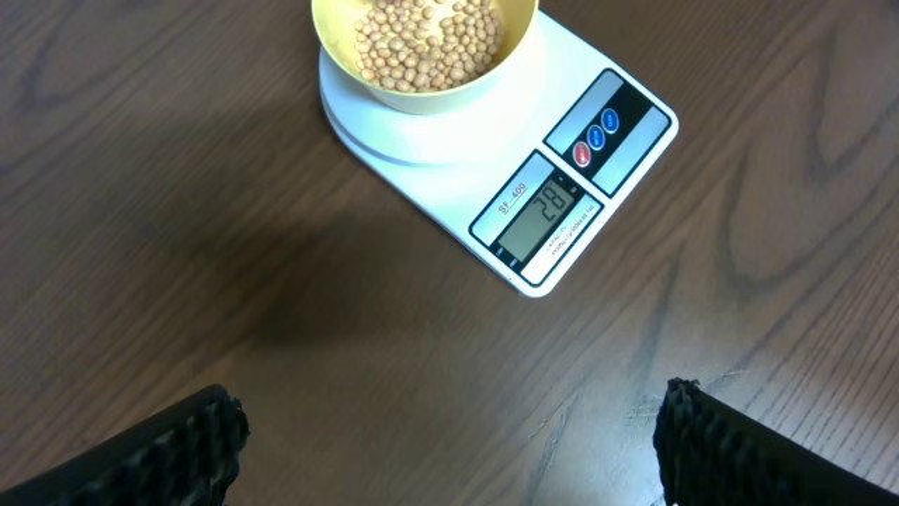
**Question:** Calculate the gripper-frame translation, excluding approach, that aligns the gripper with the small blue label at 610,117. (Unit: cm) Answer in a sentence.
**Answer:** Depth aside, aligning with the small blue label at 610,117 needs a move of 10.0 cm to the right and 2.3 cm up.

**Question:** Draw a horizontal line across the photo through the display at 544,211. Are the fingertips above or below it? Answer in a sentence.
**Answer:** The fingertips appear below the display at 544,211 in the photo.

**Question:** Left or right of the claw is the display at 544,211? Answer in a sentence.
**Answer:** Horizontally, the display at 544,211 is offset from the gripper to the right.

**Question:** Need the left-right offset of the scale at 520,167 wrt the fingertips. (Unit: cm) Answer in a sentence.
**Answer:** Seen from the wrist camera, the scale is offset from the fingertips by 4.2 cm to the right.

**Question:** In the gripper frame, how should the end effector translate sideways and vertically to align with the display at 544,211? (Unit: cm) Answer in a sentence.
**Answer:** To line the gripper up with the display at 544,211 in its own frame, it should move 5.6 cm to the right and 2.7 cm down.

